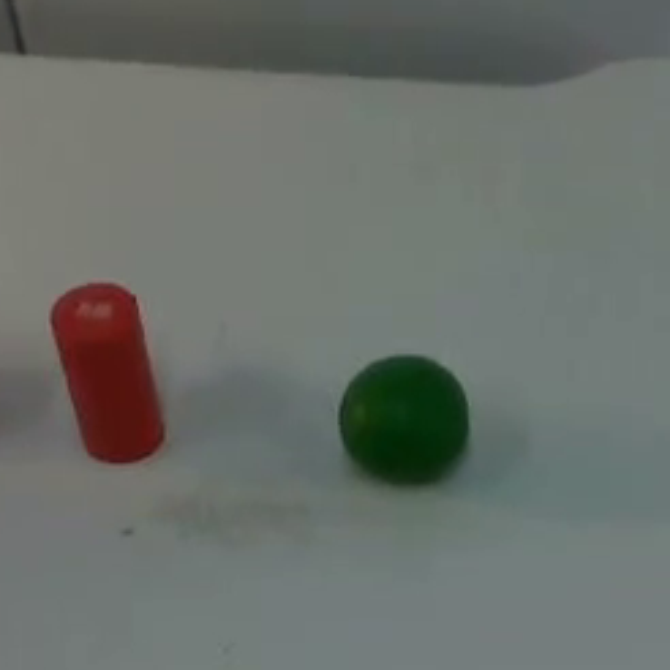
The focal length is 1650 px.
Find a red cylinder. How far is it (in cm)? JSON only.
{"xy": [93, 320], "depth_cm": 54.2}
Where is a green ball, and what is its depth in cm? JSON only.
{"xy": [404, 409], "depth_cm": 55.2}
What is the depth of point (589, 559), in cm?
55.0
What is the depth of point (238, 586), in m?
0.543
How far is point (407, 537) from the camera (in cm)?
55.8
